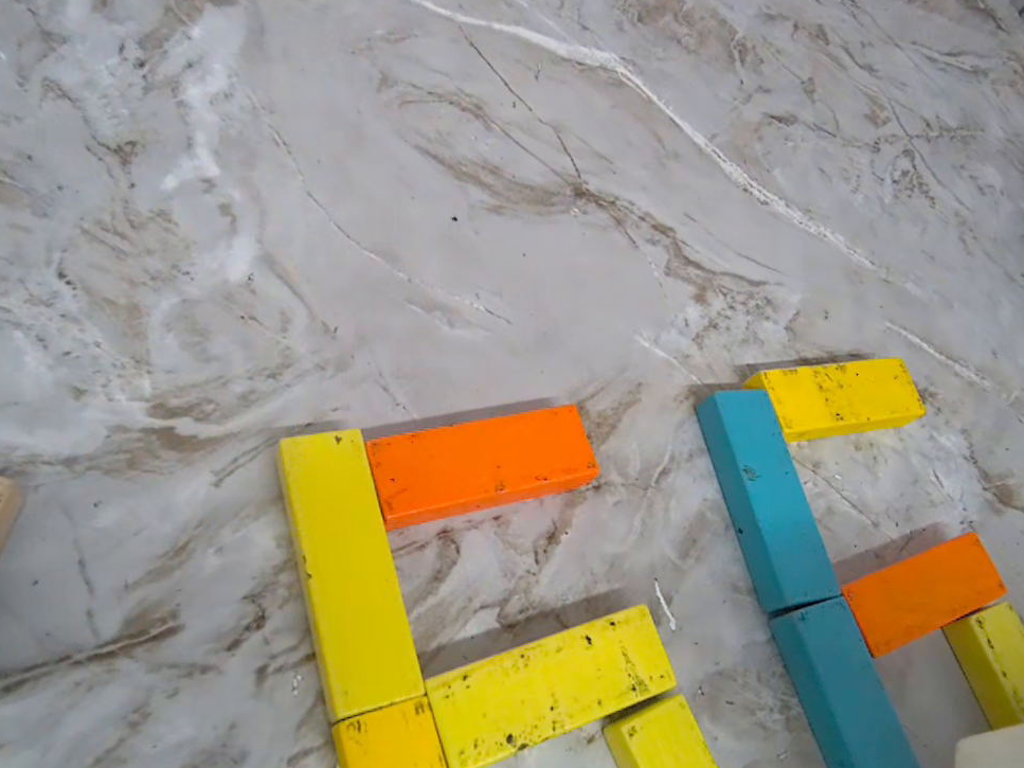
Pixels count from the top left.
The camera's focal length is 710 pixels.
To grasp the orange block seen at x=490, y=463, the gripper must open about 3.1 centimetres.
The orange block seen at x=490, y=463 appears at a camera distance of 26.3 centimetres.
